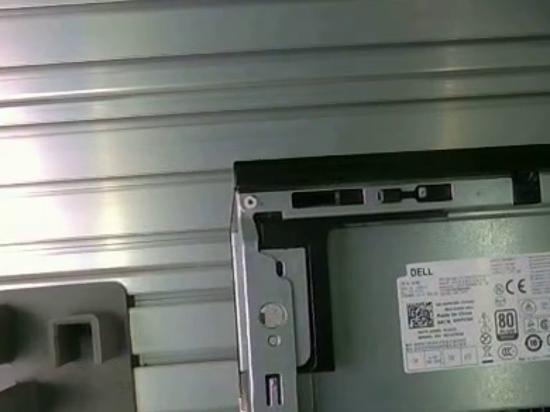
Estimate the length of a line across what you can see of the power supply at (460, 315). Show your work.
Real size ≈ 7.8 cm
Edges: (452, 213), (469, 411)
Size in pixels = √((469 - 452)² + (411 - 213)²) = 199 px
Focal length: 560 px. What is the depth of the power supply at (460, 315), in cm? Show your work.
Distance from the camera = focal length · real size / size in pixels = 560 · 7.8 / 199 = 21.9 cm
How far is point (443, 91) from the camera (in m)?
0.375
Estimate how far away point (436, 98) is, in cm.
37.5
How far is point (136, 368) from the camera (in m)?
0.368
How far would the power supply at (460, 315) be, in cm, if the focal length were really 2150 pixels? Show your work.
Distance from the camera = focal length · real size / size in pixels = 2150 · 7.8 / 199 = 84.3 cm
